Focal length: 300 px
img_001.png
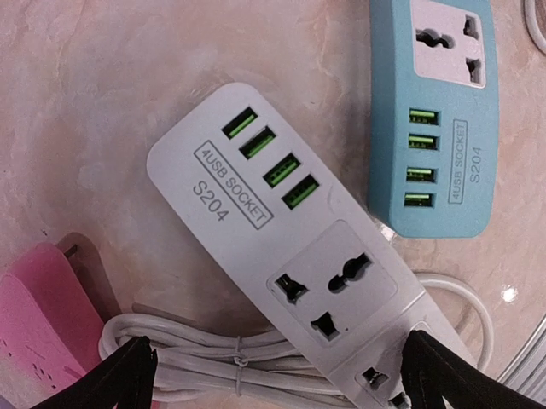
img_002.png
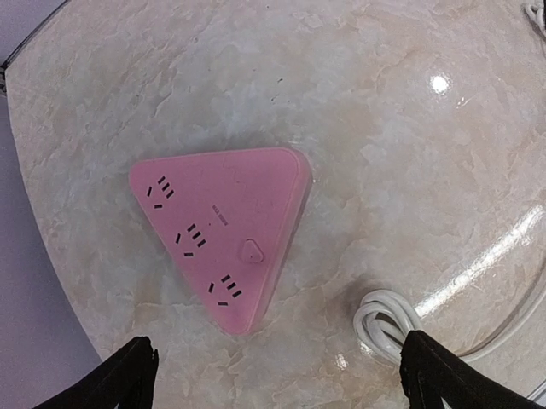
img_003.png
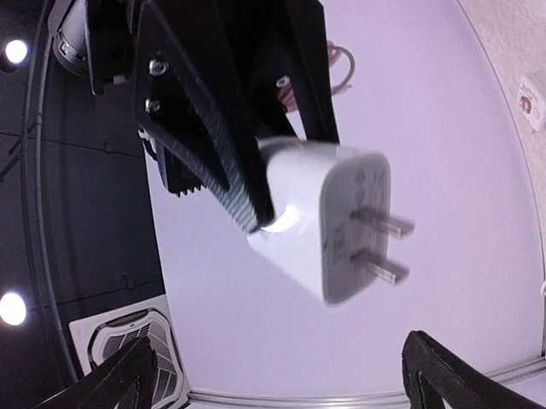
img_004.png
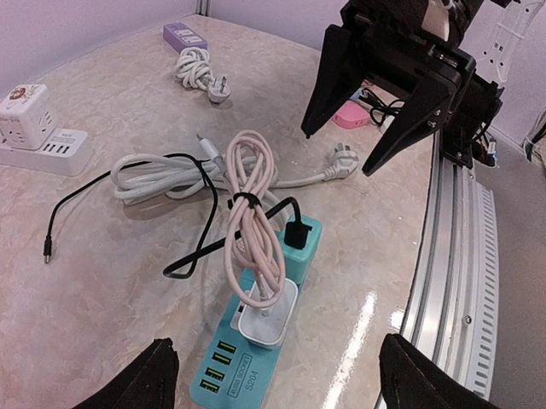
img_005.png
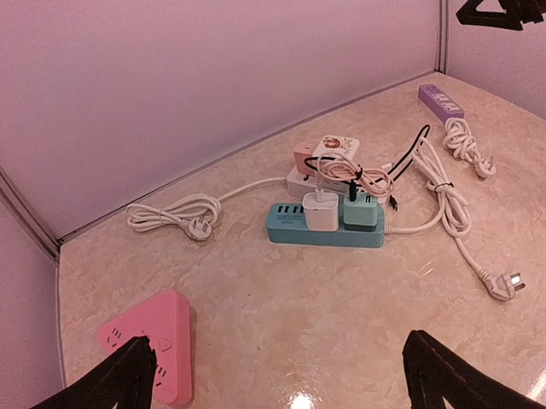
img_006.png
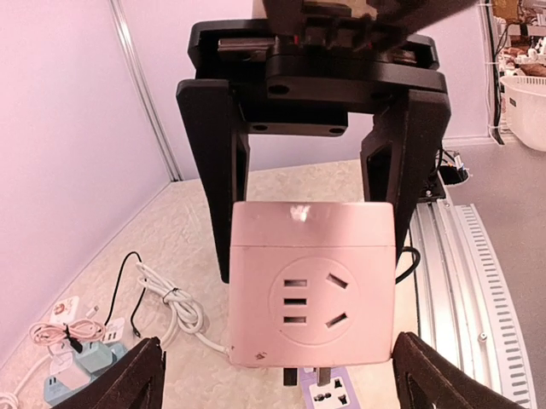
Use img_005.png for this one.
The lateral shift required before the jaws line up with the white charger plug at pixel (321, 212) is 57 mm to the right.
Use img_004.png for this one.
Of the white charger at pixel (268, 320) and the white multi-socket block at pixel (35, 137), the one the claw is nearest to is the white charger.
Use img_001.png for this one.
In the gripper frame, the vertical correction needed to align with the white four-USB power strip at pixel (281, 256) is 29 mm up.
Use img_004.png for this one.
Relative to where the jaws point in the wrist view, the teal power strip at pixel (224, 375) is 96 mm down.
